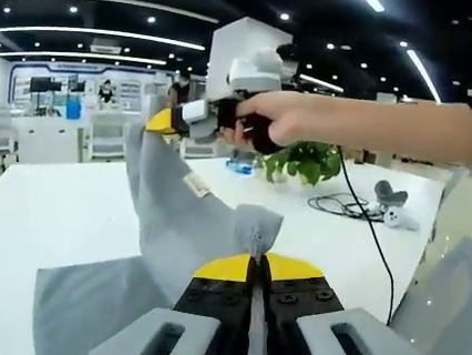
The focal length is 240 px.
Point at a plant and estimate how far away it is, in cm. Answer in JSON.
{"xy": [314, 161], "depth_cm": 89.5}
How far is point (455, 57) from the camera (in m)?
3.644
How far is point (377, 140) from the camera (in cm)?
23.2
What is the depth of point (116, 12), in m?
3.329
